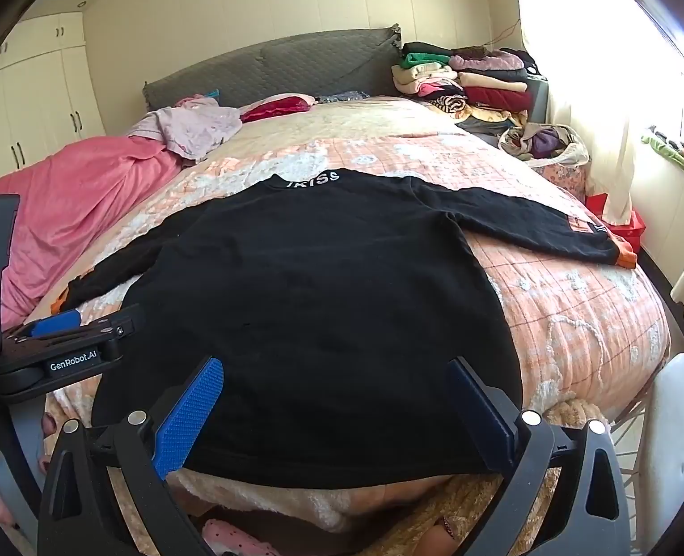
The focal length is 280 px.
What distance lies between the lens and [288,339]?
22.9 centimetres

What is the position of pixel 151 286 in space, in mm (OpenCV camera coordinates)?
(-237, 10, 282)

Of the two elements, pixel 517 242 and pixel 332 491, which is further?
pixel 517 242

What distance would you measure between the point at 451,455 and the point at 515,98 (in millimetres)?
1959

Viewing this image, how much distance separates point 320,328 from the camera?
23.5 cm

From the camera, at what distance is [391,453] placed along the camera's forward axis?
167 mm

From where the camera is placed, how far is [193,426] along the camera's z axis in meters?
0.08

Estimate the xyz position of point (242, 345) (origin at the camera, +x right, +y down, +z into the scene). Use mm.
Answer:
(-88, 60, 228)

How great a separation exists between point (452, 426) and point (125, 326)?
232mm

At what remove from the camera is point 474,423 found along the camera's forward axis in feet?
0.25

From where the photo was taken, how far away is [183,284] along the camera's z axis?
0.28m

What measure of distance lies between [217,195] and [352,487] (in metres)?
0.56

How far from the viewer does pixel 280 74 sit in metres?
1.62

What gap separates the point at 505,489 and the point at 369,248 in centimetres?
27.8

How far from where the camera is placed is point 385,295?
0.25 meters

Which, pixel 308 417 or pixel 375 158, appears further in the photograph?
pixel 375 158

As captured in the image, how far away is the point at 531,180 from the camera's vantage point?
436mm

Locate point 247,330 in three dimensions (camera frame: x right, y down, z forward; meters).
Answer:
(-0.086, 0.048, 0.238)

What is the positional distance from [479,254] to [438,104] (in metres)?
1.54

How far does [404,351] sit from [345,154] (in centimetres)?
54.1

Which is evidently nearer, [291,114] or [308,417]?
[308,417]

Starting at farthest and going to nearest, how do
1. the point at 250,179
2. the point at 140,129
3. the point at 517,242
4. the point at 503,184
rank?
the point at 140,129 → the point at 250,179 → the point at 503,184 → the point at 517,242

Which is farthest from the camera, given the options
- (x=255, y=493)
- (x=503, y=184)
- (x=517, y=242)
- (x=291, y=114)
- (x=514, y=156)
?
(x=291, y=114)
